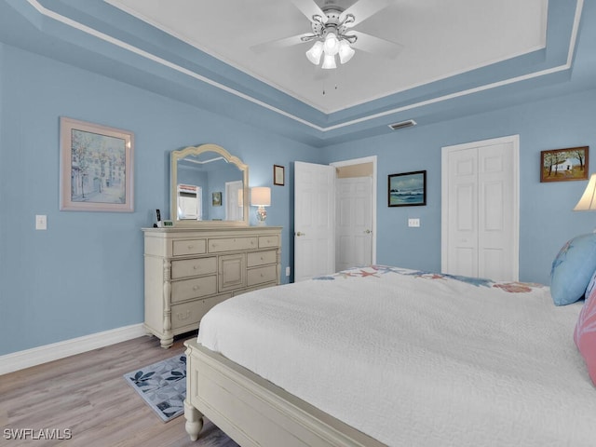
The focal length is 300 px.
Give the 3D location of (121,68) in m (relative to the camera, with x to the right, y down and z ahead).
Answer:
(-1.51, -1.32, 2.53)

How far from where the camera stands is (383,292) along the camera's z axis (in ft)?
5.65

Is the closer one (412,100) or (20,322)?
(20,322)

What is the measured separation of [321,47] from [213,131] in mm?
1824

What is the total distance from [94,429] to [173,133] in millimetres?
2635

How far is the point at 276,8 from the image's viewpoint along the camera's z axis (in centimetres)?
224

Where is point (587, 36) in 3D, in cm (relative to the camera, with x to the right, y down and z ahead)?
(209, -135, 213)

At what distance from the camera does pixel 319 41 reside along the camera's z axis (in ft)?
7.27

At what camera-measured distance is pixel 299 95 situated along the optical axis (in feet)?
12.6

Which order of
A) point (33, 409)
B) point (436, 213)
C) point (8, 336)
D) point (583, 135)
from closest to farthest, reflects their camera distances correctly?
point (33, 409)
point (8, 336)
point (583, 135)
point (436, 213)

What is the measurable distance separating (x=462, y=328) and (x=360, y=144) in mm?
3861

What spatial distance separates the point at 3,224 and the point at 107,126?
3.70 feet

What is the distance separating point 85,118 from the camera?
2592 millimetres

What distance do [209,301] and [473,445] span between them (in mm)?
2602

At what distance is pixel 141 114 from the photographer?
2.94 metres

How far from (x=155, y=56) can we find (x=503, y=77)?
335 centimetres

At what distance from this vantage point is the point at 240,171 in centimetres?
386

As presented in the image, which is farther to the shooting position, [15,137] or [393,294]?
[15,137]

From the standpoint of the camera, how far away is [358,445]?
89cm

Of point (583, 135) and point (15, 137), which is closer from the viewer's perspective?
point (15, 137)

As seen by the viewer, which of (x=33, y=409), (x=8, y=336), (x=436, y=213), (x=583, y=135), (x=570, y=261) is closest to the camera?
(x=570, y=261)

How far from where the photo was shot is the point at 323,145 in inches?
200

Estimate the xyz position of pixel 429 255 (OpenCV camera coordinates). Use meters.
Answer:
(1.76, 0.43, 3.95)
